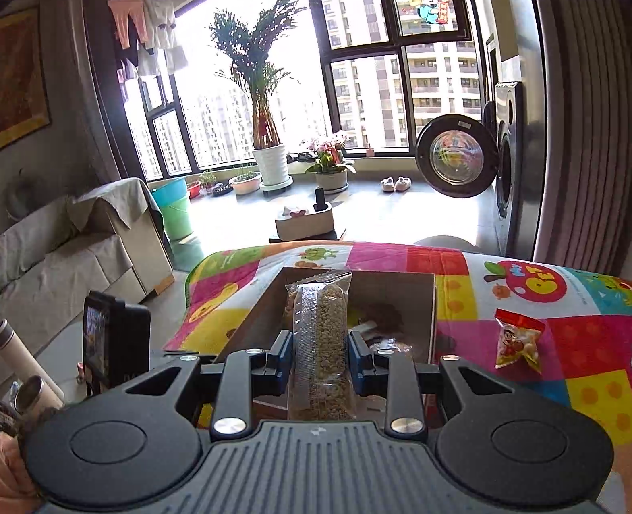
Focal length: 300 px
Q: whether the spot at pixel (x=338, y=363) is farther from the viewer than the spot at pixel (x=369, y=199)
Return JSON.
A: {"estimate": false}
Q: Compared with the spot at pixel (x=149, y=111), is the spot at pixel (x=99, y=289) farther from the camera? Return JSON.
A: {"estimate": false}
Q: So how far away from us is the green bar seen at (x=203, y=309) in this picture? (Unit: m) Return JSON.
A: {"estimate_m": null}
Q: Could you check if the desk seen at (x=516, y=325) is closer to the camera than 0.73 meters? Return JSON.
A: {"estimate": true}
